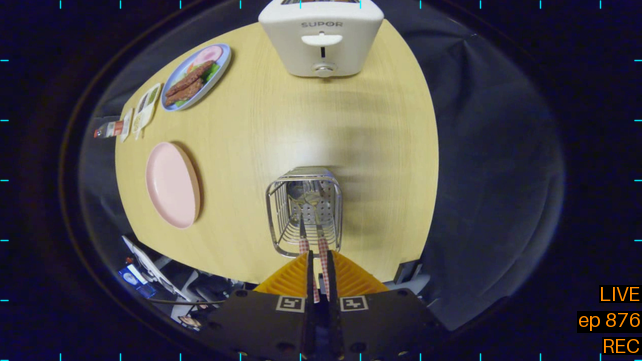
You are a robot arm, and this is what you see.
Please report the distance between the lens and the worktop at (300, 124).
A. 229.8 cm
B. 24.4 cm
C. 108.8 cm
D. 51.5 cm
B. 24.4 cm
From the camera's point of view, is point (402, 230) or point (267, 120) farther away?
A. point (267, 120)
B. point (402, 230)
B. point (402, 230)
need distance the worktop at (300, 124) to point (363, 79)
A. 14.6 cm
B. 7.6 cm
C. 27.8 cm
A. 14.6 cm
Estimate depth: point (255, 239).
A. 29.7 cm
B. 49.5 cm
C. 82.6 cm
A. 29.7 cm
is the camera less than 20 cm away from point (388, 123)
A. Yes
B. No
B. No
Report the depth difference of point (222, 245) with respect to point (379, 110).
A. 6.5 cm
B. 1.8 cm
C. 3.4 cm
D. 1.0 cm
A. 6.5 cm
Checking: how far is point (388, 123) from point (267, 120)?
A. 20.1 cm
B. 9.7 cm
A. 20.1 cm
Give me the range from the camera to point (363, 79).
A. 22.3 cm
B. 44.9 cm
A. 22.3 cm
